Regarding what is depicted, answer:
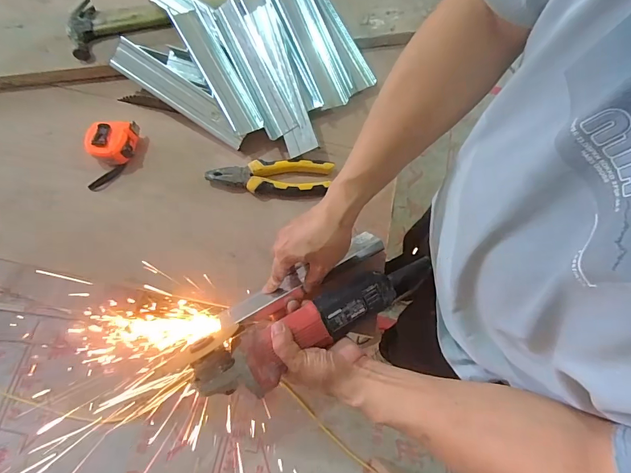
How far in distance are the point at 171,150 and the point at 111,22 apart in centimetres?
23.9

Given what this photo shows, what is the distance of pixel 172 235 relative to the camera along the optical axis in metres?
0.561

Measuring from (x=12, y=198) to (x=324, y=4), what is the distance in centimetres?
59.0

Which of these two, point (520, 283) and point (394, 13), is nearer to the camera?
point (520, 283)

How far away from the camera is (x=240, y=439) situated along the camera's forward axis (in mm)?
1153

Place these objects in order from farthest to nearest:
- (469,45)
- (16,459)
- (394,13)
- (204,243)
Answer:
(16,459), (394,13), (204,243), (469,45)

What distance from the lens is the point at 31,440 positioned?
1.125 m

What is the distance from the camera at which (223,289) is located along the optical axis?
0.523 m

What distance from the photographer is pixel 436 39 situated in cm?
31.8

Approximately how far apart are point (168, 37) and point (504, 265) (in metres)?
0.637

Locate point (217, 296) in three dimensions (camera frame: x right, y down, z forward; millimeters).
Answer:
(-136, 83, 516)

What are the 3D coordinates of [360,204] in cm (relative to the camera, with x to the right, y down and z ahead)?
(4.9, -3.5, 40.4)

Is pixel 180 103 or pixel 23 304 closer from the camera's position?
pixel 180 103

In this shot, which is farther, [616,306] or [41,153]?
[41,153]

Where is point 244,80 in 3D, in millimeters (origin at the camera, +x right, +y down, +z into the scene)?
(-110, -244, 583)

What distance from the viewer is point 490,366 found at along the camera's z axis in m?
0.396

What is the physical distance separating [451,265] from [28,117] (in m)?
0.677

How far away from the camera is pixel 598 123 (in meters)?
0.198

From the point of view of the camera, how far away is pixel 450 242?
0.357 metres

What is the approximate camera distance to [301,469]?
111.6cm

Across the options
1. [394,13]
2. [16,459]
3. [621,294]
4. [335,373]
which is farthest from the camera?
[16,459]

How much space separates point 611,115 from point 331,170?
41.4 cm
